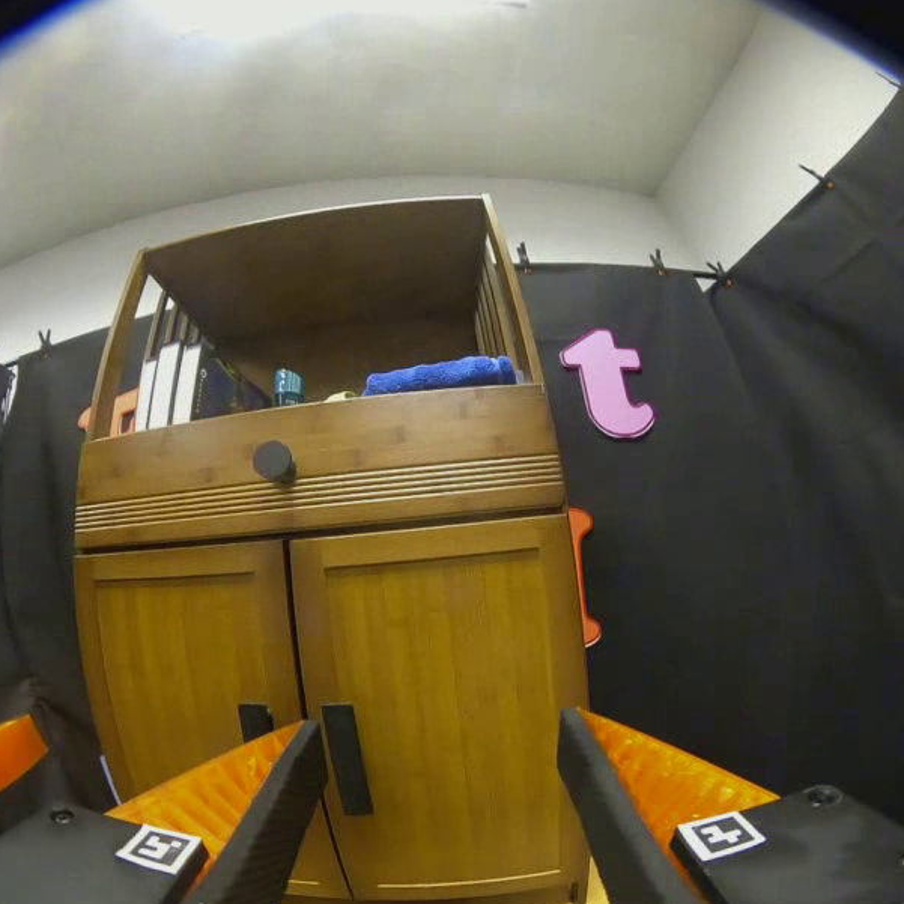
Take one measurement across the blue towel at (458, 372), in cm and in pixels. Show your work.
True size ≈ 17.7 cm
Edges: (366, 381), (511, 368)
Size in the image = sqrt((511 - 366)^2 + (381 - 368)^2) = 146 px
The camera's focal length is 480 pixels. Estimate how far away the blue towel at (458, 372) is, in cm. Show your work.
Distance = focal length * true size / size in the image = 480 * 17.7 / 146 = 58.2 cm
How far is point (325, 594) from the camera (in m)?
0.462
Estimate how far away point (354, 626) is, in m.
0.455
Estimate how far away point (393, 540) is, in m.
0.473
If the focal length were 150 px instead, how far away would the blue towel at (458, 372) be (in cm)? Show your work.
Distance = focal length * true size / size in the image = 150 * 17.7 / 146 = 18.2 cm
